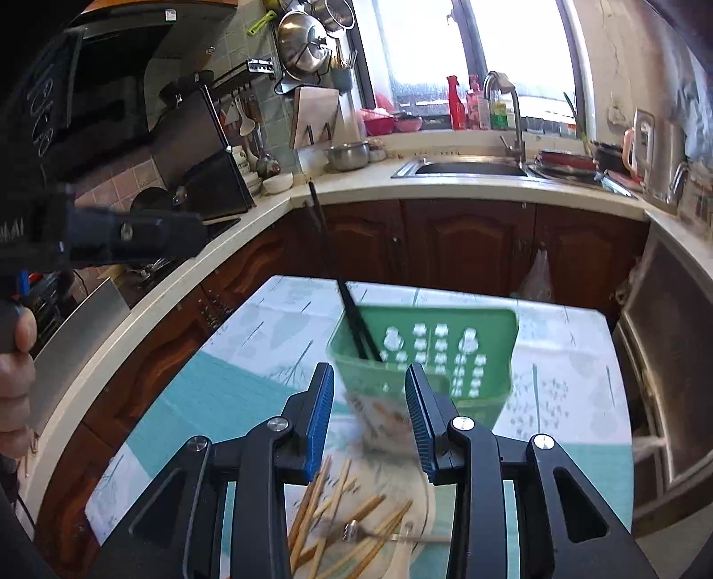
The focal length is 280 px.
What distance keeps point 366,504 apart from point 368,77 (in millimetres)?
1474

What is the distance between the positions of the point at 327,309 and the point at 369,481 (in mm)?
301

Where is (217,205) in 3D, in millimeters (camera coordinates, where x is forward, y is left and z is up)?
(730, 477, 318)

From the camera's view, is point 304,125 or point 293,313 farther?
point 304,125

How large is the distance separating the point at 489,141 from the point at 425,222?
0.62 metres

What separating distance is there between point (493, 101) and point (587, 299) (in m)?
0.85

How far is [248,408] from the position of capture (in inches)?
12.85

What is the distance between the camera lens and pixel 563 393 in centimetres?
25.8

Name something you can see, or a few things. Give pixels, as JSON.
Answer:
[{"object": "green basket", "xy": [428, 356]}]

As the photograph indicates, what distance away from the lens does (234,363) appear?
0.40m

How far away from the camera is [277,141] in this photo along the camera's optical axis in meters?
0.82

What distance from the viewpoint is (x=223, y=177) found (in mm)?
655

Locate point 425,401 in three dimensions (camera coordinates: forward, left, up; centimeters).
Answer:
(9.2, -2.0, -3.4)

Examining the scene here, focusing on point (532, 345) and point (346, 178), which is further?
point (346, 178)

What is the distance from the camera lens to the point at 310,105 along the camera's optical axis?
0.76m

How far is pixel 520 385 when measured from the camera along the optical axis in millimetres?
286

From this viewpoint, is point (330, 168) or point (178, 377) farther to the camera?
point (330, 168)

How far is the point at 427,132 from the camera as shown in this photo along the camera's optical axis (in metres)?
0.98
